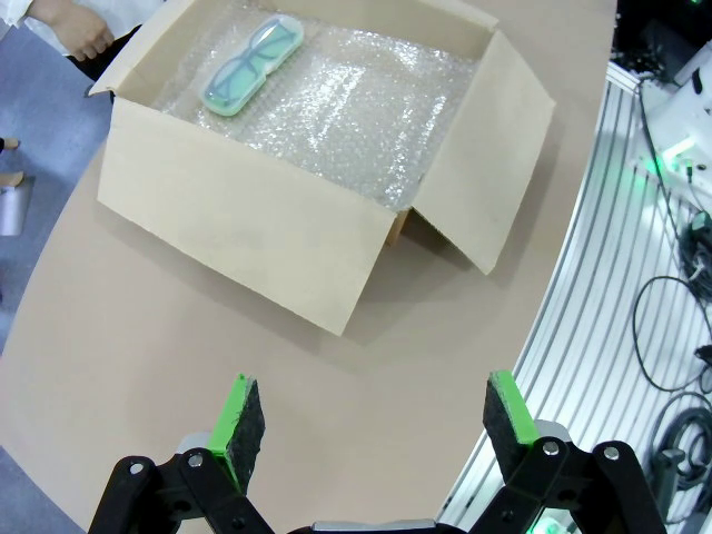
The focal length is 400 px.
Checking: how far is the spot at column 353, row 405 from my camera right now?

39.2 centimetres

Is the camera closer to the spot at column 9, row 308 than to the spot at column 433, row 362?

no

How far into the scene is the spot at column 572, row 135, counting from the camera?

45.1 centimetres

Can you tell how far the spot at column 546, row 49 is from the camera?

48.0 centimetres

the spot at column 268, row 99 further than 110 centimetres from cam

no

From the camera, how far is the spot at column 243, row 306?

41.4 centimetres

